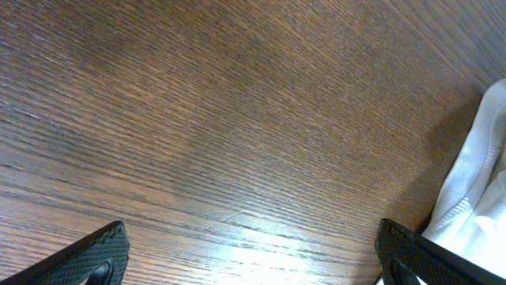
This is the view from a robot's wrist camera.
Input: how far ahead along the gripper direction is the shirt at x=477, y=182
(Unit: centimeters) Format: JSON
Output: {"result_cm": 8.6}
Input: Does the end effector need a leftward or rightward shift to align with the shirt at x=477, y=182? Format: JSON
Output: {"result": "right"}
